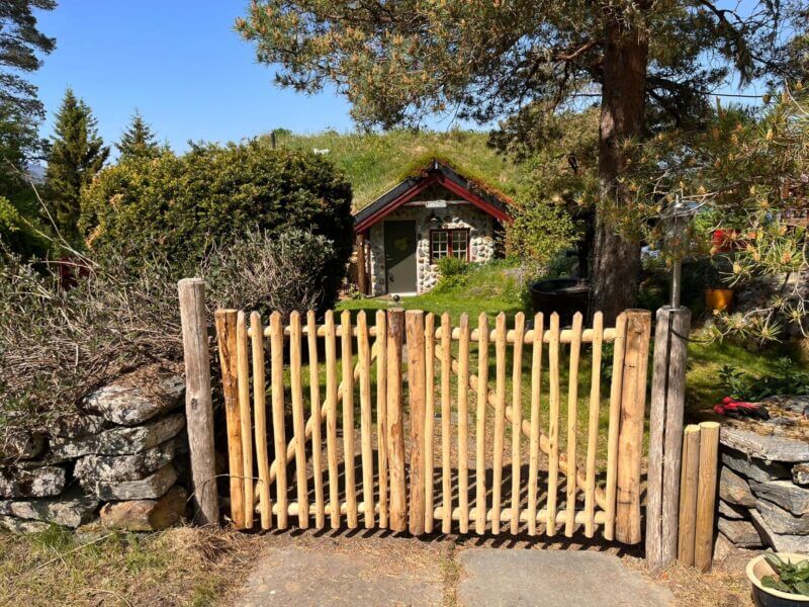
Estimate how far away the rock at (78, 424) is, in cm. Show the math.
Opposite edges: (50, 433), (106, 421)
Actual size ≈ 34.0 cm
Apparent size = √((106 − 50)² + (433 − 421)²) = 57 px
Focal length ≈ 570 px
Depth = focal length × actual size / apparent size = 570 × 34.0 / 57 = 340.0 cm
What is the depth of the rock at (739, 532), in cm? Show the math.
Opposite edges: (717, 530), (760, 536)
Actual size ≈ 25.1 cm
Apparent size = √((760 − 717)² + (536 − 530)²) = 43 px
Depth = focal length × actual size / apparent size = 570 × 25.1 / 43 = 332.7 cm
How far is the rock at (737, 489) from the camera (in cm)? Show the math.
Opposite edges: (719, 479), (755, 504)
Actual size ≈ 25.1 cm
Apparent size = √((755 − 719)² + (504 − 479)²) = 44 px
Depth = focal length × actual size / apparent size = 570 × 25.1 / 44 = 325.2 cm
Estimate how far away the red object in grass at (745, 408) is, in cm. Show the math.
Opposite edges: (714, 406), (770, 418)
Actual size ≈ 36.2 cm
Apparent size = √((770 − 714)² + (418 − 406)²) = 57 px
Depth = focal length × actual size / apparent size = 570 × 36.2 / 57 = 362.0 cm
